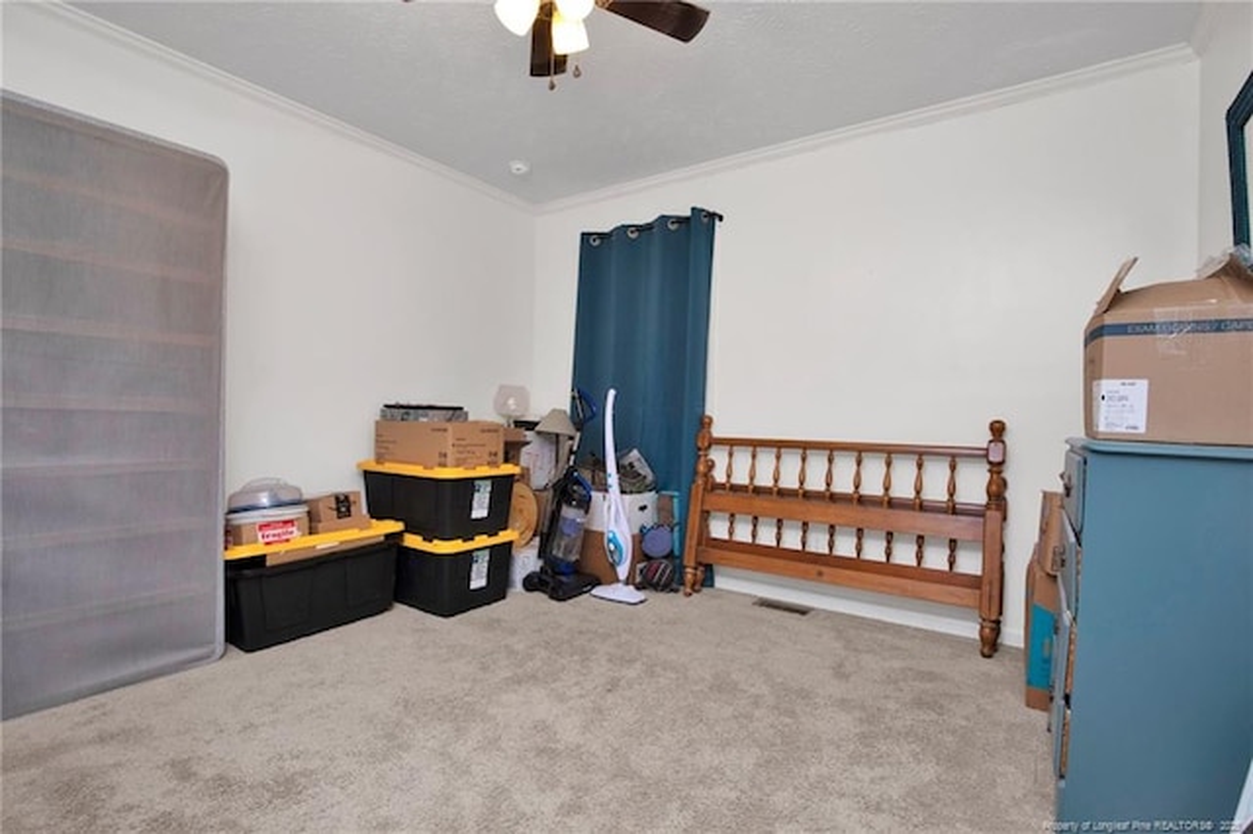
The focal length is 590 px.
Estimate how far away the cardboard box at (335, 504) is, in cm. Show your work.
Opposite edges: (307, 510), (363, 503)
True size ≈ 25.6 cm
Size in the image = sqrt((363 - 307)^2 + (510 - 503)^2) = 56 px
Distance from the camera = focal length * true size / size in the image = 590 * 25.6 / 56 = 269.7 cm
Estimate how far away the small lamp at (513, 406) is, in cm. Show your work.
Opposite edges: (511, 384), (511, 424)
True size ≈ 26.2 cm
Size in the image = 424 - 384 = 40 px
Distance from the camera = focal length * true size / size in the image = 590 * 26.2 / 40 = 386.4 cm
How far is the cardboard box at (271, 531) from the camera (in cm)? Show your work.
Opposite edges: (225, 535), (308, 527)
True size ≈ 33.5 cm
Size in the image = sqrt((308 - 225)^2 + (535 - 527)^2) = 83 px
Distance from the camera = focal length * true size / size in the image = 590 * 33.5 / 83 = 238.1 cm
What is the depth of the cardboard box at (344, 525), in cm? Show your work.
Opposite edges: (309, 528), (371, 521)
True size ≈ 28.4 cm
Size in the image = sqrt((371 - 309)^2 + (528 - 521)^2) = 62 px
Distance from the camera = focal length * true size / size in the image = 590 * 28.4 / 62 = 270.3 cm
